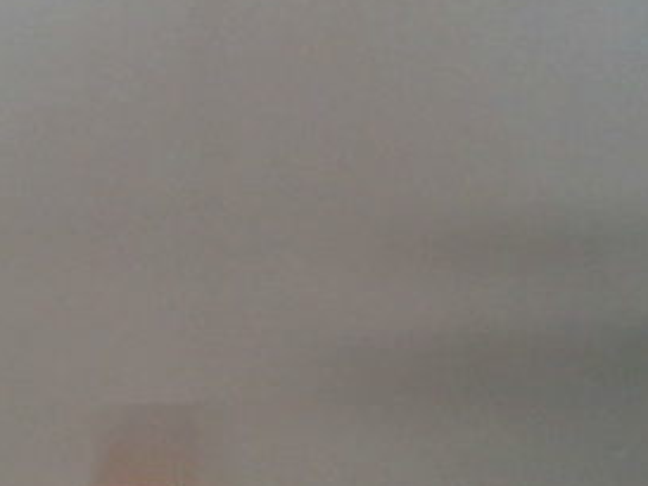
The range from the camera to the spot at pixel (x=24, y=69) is 21.1 inches.
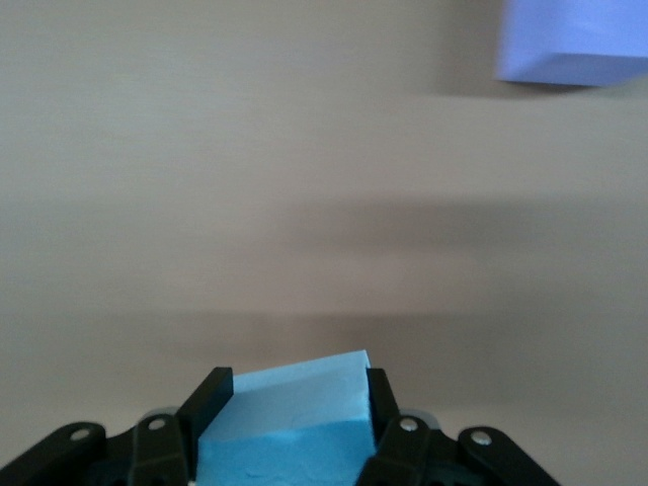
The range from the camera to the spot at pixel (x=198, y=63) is 9.0 inches.
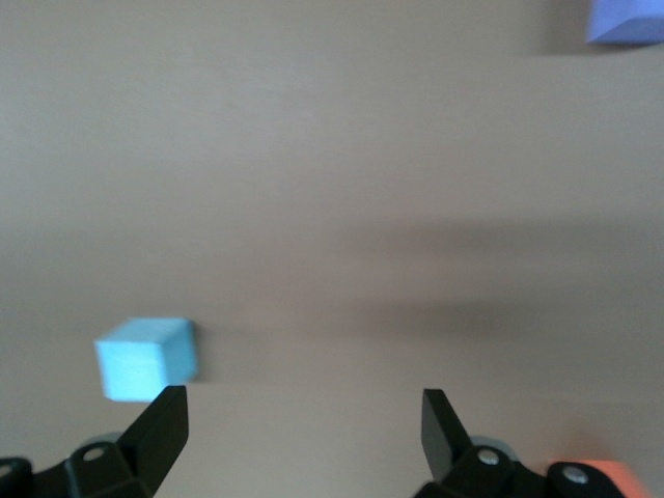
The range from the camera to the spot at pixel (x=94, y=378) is 17.3 inches.
